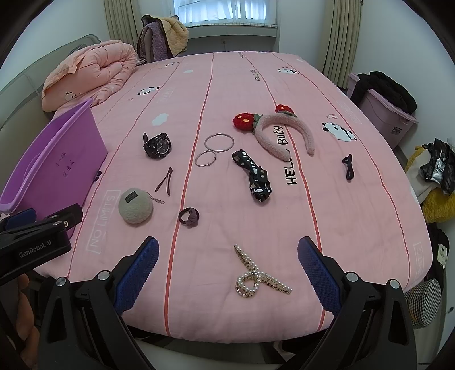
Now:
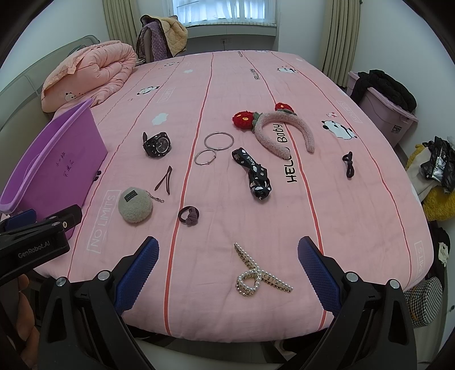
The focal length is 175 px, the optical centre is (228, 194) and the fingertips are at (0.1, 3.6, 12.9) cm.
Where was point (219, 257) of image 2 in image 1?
[218, 258]
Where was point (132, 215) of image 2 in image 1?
[132, 216]
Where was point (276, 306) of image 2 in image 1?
[275, 307]
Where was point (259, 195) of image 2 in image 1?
[259, 197]
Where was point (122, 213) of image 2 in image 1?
[121, 213]
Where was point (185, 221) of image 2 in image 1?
[186, 223]
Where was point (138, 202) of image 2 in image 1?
[138, 203]
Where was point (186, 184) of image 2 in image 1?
[187, 186]
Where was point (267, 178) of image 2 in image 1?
[267, 180]
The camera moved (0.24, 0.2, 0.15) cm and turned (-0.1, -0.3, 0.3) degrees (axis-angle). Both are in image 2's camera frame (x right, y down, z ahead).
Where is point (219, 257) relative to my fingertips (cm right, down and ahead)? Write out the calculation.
In image 1: (218, 258)
Lens distortion: small
With the camera's turn undone = (218, 258) rotated by (0.1, 0.3, -0.3) degrees = (219, 258)
Parallax in y = 258 - 257 = 1 px, too small to triangulate
Depth ~ 26.2 cm
Right of the camera ~ -1.4 cm
Down from the camera ~ 9.9 cm
From the fingertips = (right, down, depth) - fingertips = (-1.4, 9.9, 26.2) - (0.1, 3.6, 12.9) = (-1.5, 6.3, 13.3) cm
If I closed now, would that point be between the fingertips? no
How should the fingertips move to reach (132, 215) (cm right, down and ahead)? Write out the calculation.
In image 1: (132, 216)
Lens distortion: too large to triangulate
Depth ~ 27.9 cm
Right of the camera ~ -17.2 cm
Down from the camera ~ 3.7 cm
From the fingertips = (right, down, depth) - fingertips = (-17.2, 3.7, 27.9) - (0.1, 3.6, 12.9) = (-17.3, 0.1, 15.0) cm
If I closed now, would that point be between the fingertips? no
